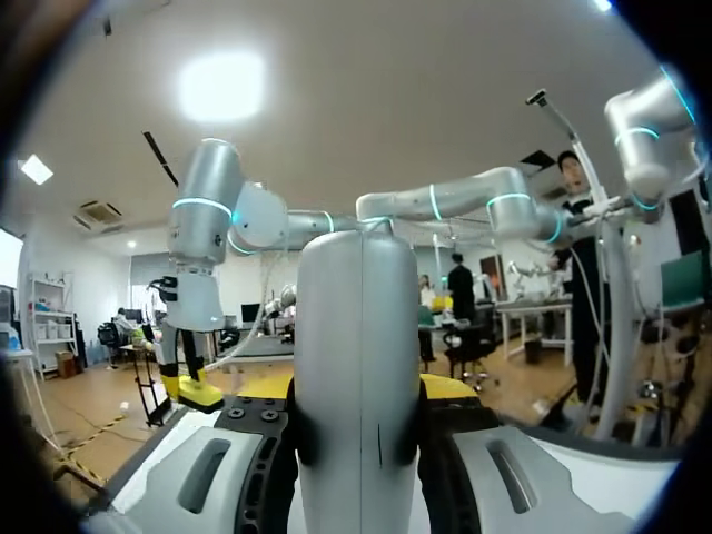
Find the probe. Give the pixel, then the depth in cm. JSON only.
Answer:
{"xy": [358, 333], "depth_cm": 7.3}

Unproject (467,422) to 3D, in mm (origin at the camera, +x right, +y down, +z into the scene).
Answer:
(34, 48, 60)

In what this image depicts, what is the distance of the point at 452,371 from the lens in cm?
196.5

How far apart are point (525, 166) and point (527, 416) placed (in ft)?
10.369

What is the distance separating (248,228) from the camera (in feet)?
1.105

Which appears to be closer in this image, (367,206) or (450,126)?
(367,206)

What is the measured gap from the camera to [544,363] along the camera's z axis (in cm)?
213.0

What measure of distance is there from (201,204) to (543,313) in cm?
390.1

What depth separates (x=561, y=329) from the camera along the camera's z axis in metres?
2.363

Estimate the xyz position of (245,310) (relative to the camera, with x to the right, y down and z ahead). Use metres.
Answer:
(-2.221, 0.676, 4.079)

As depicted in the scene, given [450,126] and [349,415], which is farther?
[450,126]

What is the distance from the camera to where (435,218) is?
0.612m

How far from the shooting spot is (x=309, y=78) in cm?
129.5

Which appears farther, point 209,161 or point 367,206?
point 367,206

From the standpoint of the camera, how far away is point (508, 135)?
6.424 feet

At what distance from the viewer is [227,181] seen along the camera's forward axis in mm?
286

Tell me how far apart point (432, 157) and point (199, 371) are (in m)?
2.941

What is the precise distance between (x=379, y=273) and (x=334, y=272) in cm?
1.5
